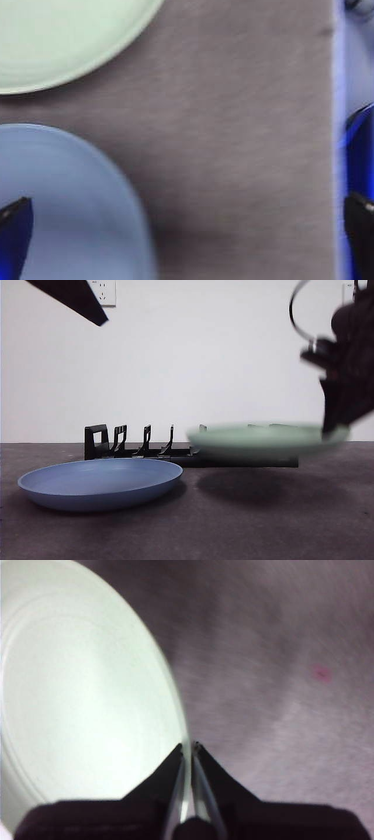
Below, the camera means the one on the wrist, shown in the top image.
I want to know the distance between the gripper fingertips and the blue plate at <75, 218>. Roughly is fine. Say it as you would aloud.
twenty centimetres

